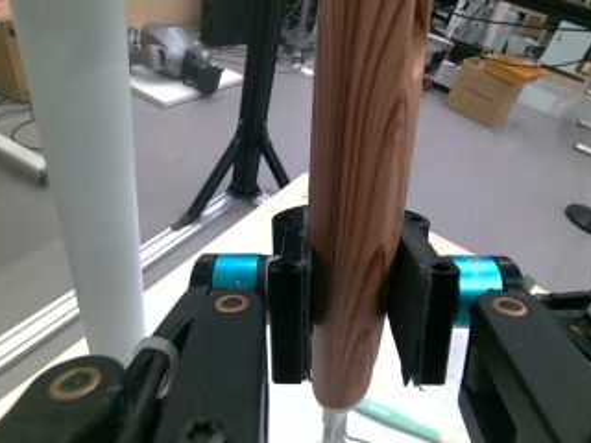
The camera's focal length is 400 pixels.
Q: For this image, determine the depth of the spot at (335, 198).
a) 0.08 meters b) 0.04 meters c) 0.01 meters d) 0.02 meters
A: a)
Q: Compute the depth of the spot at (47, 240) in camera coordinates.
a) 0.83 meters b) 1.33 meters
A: b)
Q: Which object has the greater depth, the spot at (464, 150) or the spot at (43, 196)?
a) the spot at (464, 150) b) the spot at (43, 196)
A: a)
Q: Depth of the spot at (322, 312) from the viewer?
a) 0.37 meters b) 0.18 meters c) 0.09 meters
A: c)
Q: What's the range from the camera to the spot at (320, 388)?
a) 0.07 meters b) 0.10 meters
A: b)
